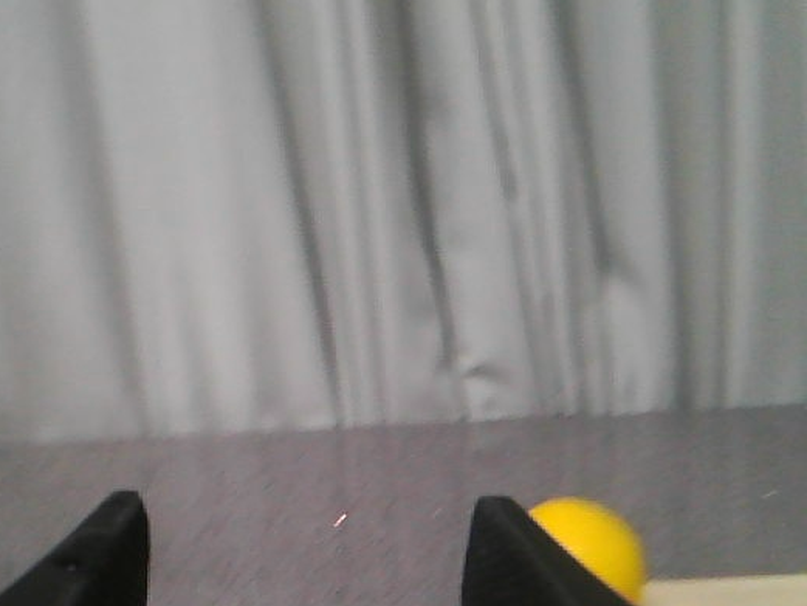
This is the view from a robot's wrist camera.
Sideways, where's the lemon at <595, 533> compared to the fingertips? In cm, please. A rough figure will do. Say it as you would aloud. -> Fourteen centimetres to the right
What's the forward offset of the lemon at <595, 533> from the fingertips along the tool axis? In cm, please. A rough figure will do. Say it as you would aloud. -> Twenty-two centimetres
